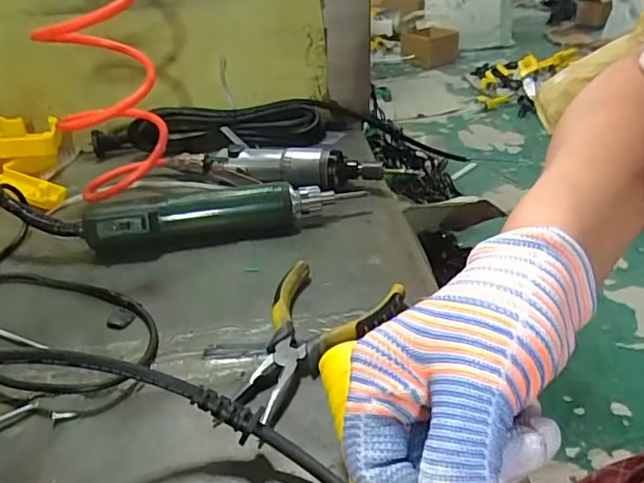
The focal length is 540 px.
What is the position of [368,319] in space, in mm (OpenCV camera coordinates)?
(31, 52, 356)

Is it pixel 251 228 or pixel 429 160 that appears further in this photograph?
pixel 429 160

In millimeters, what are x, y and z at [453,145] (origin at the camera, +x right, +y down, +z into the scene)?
(596, -435, 2445)

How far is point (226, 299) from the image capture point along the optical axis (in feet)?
1.354

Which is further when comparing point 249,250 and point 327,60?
point 327,60

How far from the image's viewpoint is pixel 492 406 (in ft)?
0.580

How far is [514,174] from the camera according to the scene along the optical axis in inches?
89.23

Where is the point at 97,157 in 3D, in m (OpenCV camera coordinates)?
(-0.283, -0.107, 0.673)

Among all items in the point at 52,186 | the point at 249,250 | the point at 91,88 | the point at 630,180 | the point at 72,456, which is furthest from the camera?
the point at 91,88

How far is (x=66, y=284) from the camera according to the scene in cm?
43.2

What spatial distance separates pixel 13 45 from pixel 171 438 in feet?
1.698

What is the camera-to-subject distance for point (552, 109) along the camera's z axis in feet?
8.604

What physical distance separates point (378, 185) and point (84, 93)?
1.243ft

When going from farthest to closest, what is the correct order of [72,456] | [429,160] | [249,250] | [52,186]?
[429,160] → [52,186] → [249,250] → [72,456]

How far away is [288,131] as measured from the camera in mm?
660

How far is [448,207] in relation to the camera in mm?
1462

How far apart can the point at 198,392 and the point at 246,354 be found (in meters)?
0.080

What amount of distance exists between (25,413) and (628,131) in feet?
1.237

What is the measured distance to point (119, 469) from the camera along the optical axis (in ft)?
0.933

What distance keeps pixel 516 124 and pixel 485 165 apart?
66.1 cm

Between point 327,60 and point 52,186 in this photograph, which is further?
point 327,60

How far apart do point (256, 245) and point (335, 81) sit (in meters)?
0.308

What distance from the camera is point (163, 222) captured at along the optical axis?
1.526ft
